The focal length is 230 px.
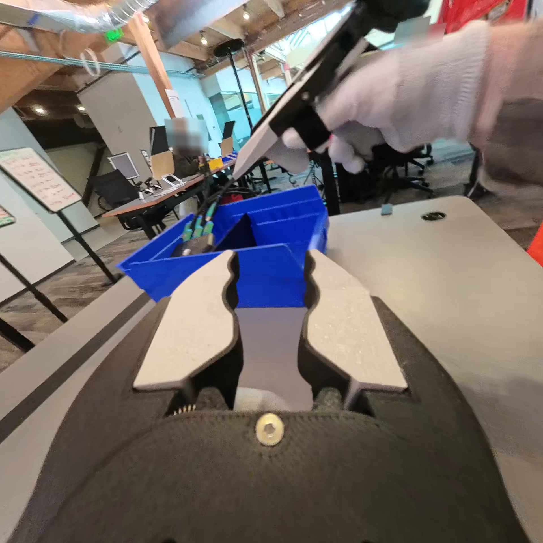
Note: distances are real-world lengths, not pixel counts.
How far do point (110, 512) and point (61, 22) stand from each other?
4.693 metres

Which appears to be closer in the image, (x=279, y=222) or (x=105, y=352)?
(x=105, y=352)

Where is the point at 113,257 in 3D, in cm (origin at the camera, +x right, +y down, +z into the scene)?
(-250.2, -22.2, 360.9)

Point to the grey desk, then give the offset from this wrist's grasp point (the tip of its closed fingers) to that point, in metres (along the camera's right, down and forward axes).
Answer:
(411, 279), offset (0.175, 0.021, 0.143)

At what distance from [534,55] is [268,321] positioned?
30.1 centimetres

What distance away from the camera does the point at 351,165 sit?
0.239 meters

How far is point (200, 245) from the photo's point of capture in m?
0.395

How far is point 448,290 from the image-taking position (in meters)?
0.256

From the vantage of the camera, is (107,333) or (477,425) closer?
(477,425)

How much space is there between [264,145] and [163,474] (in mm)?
232

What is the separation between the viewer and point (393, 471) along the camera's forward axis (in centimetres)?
4.3

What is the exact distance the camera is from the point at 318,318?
0.267 feet

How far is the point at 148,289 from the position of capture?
0.359 meters

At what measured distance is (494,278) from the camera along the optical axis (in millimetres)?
250

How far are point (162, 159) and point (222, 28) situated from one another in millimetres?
4885

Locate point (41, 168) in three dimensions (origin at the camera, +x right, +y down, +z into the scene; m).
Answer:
(-1.254, -0.563, 1.245)

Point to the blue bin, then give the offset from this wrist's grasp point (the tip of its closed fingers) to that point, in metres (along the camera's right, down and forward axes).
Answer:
(264, 282), offset (-0.009, 0.024, 0.143)

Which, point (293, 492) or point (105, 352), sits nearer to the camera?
point (293, 492)

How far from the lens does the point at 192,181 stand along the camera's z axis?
237.5cm
